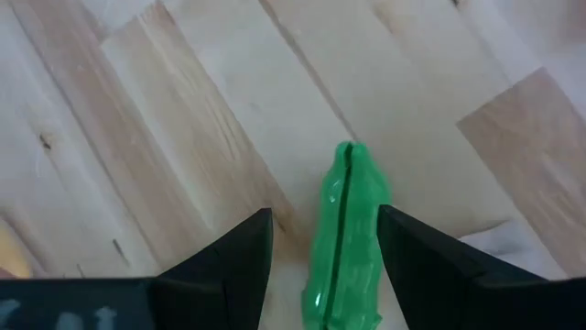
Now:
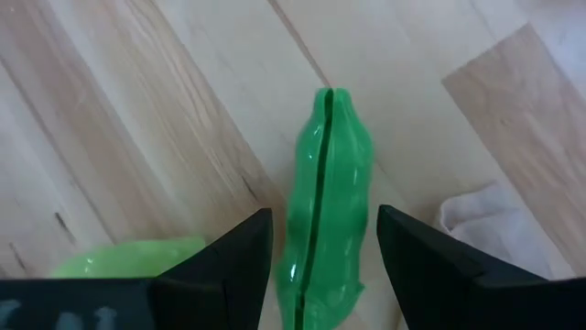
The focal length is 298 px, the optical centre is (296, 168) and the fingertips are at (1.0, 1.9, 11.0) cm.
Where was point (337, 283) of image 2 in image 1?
[357, 310]
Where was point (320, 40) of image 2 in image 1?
[342, 89]
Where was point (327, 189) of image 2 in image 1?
[347, 227]
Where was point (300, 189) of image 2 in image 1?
[323, 230]
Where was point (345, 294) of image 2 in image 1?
[365, 323]
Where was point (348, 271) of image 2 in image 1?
[367, 302]
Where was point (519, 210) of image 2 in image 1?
[535, 248]
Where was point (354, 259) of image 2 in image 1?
[373, 293]
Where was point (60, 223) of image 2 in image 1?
[117, 248]
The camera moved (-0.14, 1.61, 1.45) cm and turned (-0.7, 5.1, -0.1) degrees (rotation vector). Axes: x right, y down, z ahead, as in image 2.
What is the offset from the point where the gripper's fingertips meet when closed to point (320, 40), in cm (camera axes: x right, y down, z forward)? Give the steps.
Match in image 1: (342, 89)
Lens distortion: small
With the camera's turn undone = (342, 89) rotated by (0.7, -5.1, 0.1) degrees = (315, 86)
Disparity in y = 86 - 40 = 46 px
Pixels from centre = 86 - 168 = -82 px
Depth = (focal length * move down - pixels from centre * move ahead) / disparity = (298 * 1.61 - (-82) * 1.45) / 46 = (479.78 - (-118.9)) / 46 = 598.68 / 46 = 13.0 cm
Right of the camera = (x - centre x) * depth / focal length = (320 - 296) * 13.0 / 298 = 1.0 cm
Down from the camera = (y - centre y) * depth / focal length = (40 - 168) * 13.0 / 298 = -5.6 cm
Offset = (right, down, depth) - fingertips = (1.0, -5.6, 13.0) - (1.0, 1.9, 11.0) = (0.0, -7.5, 2.0) cm
Would the fingertips close on that exact spot? no
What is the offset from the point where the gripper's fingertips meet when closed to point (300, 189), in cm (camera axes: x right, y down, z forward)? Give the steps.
Match in image 1: (323, 230)
Lens distortion: small
With the camera's turn undone = (323, 230) rotated by (0.7, -5.1, 0.1) degrees = (296, 226)
Disparity in y = 226 - 189 = 37 px
Pixels from centre = 226 - 168 = 58 px
Depth = (focal length * move down - pixels from centre * move ahead) / disparity = (298 * 1.61 - 58 * 1.45) / 37 = (479.78 - 84.1) / 37 = 395.68 / 37 = 10.7 cm
Right of the camera = (x - centre x) * depth / focal length = (300 - 296) * 10.7 / 298 = 0.1 cm
Down from the camera = (y - centre y) * depth / focal length = (189 - 168) * 10.7 / 298 = 0.8 cm
Offset = (right, down, depth) - fingertips = (0.1, 0.8, 10.7) - (1.0, 1.9, 11.0) = (-0.9, -1.1, -0.3) cm
Would the fingertips close on that exact spot? maybe
